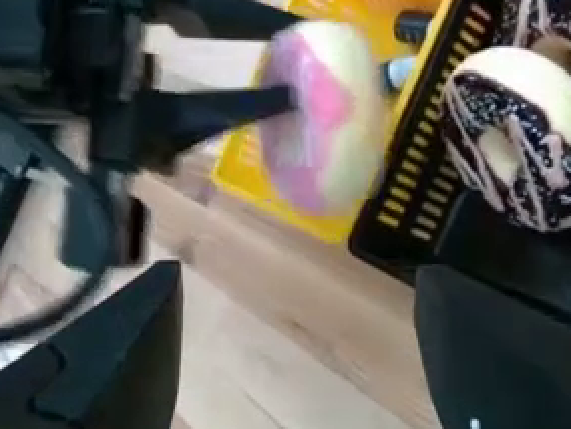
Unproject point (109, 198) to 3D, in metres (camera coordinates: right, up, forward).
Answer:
(-0.071, 0.007, 0.261)

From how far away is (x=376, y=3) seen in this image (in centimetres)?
40.0

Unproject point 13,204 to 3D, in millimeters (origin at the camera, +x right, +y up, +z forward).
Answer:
(-292, 11, 684)

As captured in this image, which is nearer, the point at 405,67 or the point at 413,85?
the point at 413,85

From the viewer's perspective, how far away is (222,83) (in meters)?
0.512

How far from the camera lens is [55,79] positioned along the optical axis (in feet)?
0.806

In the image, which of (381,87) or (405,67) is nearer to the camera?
(381,87)

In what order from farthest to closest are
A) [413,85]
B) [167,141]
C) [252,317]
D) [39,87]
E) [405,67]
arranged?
[252,317] > [405,67] > [413,85] > [167,141] > [39,87]

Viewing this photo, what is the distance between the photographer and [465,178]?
316mm

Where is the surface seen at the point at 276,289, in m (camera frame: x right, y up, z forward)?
(-0.006, -0.047, 0.419)

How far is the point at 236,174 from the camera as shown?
1.308 ft

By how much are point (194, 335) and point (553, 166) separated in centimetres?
27.9

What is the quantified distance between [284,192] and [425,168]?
0.309 ft

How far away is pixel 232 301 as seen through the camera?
1.452ft

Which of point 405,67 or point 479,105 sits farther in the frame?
point 405,67

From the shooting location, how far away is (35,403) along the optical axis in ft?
0.204

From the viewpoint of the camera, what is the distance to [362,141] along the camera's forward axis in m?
0.249

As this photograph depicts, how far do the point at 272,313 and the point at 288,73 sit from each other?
0.628 ft

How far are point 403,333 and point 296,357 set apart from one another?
73 mm

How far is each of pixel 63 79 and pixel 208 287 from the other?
238mm

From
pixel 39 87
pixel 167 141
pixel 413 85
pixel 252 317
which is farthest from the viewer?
pixel 252 317

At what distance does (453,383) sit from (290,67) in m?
0.191

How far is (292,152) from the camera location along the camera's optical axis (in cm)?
26.6
